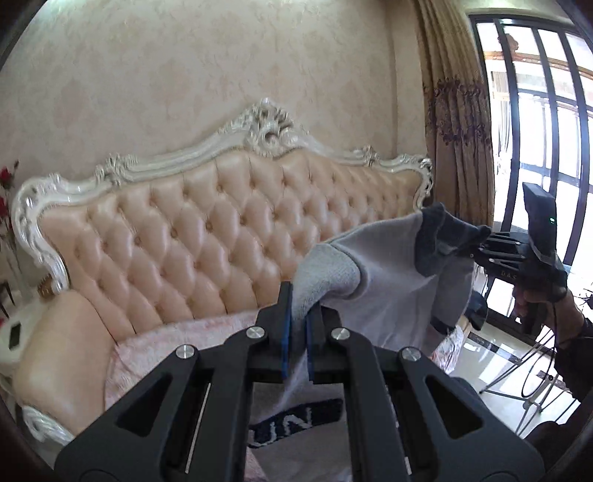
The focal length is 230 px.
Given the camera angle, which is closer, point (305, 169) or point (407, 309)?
point (407, 309)

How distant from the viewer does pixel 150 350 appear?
23.23 inches

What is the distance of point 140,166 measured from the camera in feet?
2.279

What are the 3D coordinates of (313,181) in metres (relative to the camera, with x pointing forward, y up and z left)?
(1.001, 0.266, -0.077)

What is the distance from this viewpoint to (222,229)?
2.475ft

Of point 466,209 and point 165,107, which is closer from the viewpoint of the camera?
point 165,107

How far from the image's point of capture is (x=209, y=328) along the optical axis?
746 mm

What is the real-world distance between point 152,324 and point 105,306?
0.185m

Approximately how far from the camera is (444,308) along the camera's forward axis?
187 millimetres

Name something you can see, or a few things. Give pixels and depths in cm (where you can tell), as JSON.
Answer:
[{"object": "pink floral cover", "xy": [163, 341], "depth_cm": 64.6}, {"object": "dark navy ribbed collar", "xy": [441, 238]}, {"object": "light grey sweater", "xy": [393, 289]}, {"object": "navy lettered band", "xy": [296, 419]}, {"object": "window", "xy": [537, 148]}, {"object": "tufted peach sofa", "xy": [207, 245], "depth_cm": 72.1}]

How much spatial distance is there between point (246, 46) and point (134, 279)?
1.161 m

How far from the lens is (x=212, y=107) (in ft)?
2.722

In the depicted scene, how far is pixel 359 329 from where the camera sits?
14.5cm

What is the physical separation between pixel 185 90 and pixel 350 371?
1086mm

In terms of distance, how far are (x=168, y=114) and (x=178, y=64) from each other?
0.268 metres

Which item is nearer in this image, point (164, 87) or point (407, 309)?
point (407, 309)

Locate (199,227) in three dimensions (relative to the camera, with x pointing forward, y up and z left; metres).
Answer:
(0.702, 0.043, 0.317)

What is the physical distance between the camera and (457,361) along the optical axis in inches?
19.42
